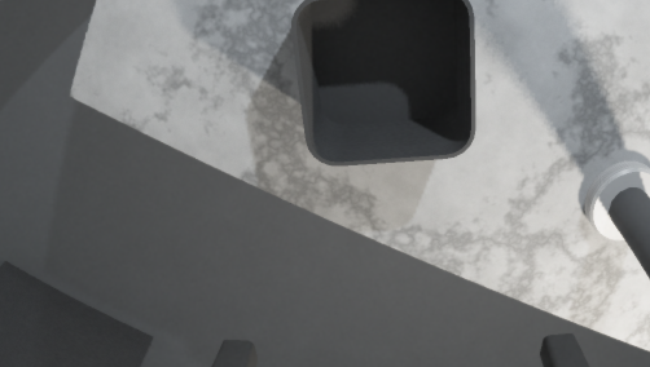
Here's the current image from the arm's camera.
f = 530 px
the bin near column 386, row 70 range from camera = 46 cm.
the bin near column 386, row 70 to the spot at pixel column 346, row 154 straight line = 9 cm.
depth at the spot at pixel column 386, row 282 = 149 cm.
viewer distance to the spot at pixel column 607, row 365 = 161 cm.
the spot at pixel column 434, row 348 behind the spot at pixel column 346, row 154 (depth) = 118 cm.
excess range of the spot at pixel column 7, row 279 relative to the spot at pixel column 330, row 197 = 102 cm.
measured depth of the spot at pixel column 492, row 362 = 162 cm.
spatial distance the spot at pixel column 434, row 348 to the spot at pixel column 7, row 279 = 144 cm.
